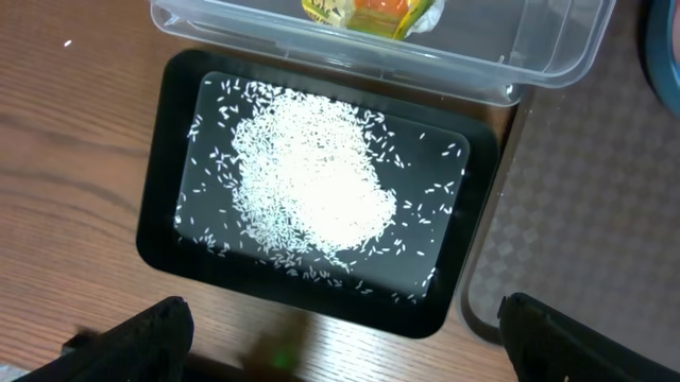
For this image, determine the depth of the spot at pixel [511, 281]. Depth: 0.316 metres.
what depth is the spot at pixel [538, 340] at Roughly 0.079 metres.
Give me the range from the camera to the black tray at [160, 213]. 0.311 metres from the camera.
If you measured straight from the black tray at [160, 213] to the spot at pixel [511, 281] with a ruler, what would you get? It comes to 0.326 metres.
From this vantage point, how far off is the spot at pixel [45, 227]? About 0.340 metres.
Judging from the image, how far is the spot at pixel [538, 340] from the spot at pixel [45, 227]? Just about 0.430 metres.
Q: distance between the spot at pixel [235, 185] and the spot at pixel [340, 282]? Looks like 0.133 metres.
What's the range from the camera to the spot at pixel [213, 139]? Roughly 0.312 metres from the viewpoint.
